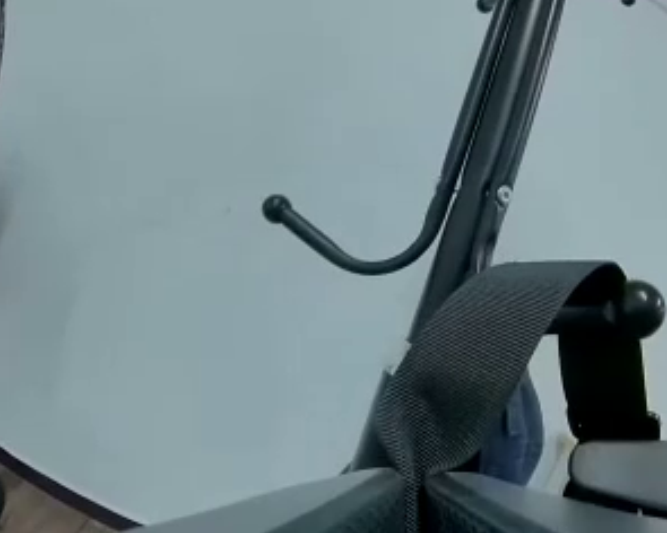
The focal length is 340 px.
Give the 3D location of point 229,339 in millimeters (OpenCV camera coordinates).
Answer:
(-259, 176, 837)

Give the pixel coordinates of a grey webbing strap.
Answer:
(471, 353)

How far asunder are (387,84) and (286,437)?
92.2 cm

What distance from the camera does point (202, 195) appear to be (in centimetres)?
83.0

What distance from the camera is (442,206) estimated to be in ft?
0.74

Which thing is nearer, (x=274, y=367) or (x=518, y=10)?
(x=518, y=10)

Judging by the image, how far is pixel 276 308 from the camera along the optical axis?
824 mm

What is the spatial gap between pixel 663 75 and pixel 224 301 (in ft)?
4.88

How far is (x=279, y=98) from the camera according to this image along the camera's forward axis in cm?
80.9

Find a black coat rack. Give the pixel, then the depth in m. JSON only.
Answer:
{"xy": [498, 105], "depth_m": 0.212}

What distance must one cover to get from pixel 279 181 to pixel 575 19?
0.98 meters

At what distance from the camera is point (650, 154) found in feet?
2.42

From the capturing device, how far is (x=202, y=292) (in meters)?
0.84

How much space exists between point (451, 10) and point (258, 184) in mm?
673

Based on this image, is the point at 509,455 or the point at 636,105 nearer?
the point at 509,455

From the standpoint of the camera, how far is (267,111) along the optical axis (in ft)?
2.66

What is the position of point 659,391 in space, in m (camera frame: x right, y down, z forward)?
(1.049, 0.397, 0.749)

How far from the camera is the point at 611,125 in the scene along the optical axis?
748 millimetres
